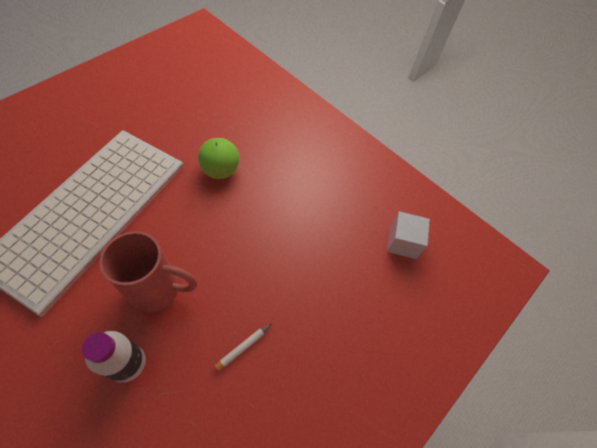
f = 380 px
(1) The bottle located at column 113, row 356 — depth? Tell me briefly.
Solution: Close to 41.8cm.
(2) the depth at the mug located at column 136, row 263? Tell me briefly.
Solution: Estimated at 52.9cm.
(3) Could you estimate how far the pen located at column 241, row 348 is from the camera? Tell me briefly.
Solution: Approximately 50.4cm.
(4) What is the Euclidean distance between the pen located at column 241, row 348 and the block located at column 408, row 235? Answer in a sentence.
Solution: I'd say 28.5cm.
(5) Give me the depth of the block located at column 408, row 235. Tell me briefly.
Solution: Approximately 56.4cm.
(6) From this vantage point, how far off is the spot at column 560, row 427? Answer in a sentence.
Solution: It's about 112.3cm away.
